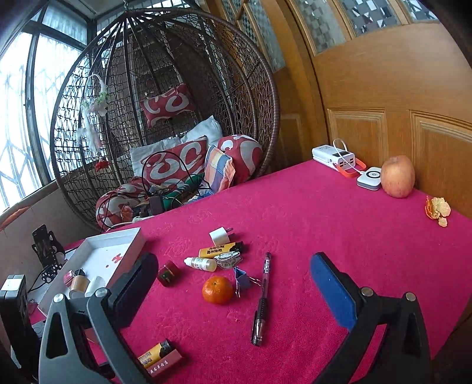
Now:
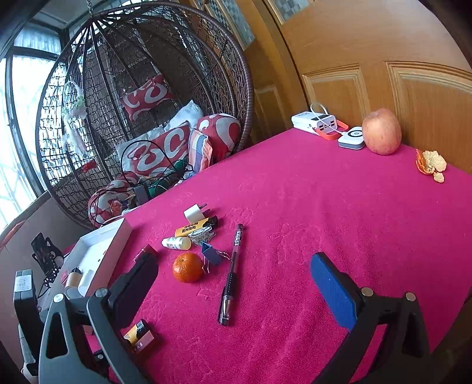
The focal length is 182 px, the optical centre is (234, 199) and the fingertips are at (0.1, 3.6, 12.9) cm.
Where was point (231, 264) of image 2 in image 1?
[262, 290]
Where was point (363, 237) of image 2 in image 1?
[377, 274]
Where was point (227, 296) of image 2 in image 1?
[260, 319]
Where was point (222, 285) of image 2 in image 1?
[253, 309]
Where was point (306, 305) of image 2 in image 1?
[331, 328]
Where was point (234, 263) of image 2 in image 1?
[264, 289]
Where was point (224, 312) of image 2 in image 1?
[257, 334]
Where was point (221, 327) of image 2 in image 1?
[254, 347]
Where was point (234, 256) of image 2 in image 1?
[264, 283]
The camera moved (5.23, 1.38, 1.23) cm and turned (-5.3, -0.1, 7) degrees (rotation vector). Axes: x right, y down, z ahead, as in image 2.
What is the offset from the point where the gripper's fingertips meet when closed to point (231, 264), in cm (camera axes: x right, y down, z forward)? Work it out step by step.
In image 1: (262, 290)
Lens distortion: too large to triangulate
Estimated depth ~ 20.6 cm
Right of the camera ~ -0.3 cm
Down from the camera ~ 7.7 cm
From the fingertips = (right, down, depth) - fingertips = (-0.3, 7.7, 20.6) - (0.1, 3.6, 12.9) = (-0.4, 4.1, 7.7) cm
Is that point where the fingertips would close? no
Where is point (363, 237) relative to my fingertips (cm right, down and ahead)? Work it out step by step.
In image 1: (377, 274)
Lens distortion: too large to triangulate
Estimated depth ~ 16.0 cm
Right of the camera ~ 14.2 cm
Down from the camera ~ 4.2 cm
From the fingertips = (right, down, depth) - fingertips = (14.2, 4.2, 16.0) - (0.1, 3.6, 12.9) = (14.1, 0.6, 3.1) cm
Is that point where the fingertips would close? no
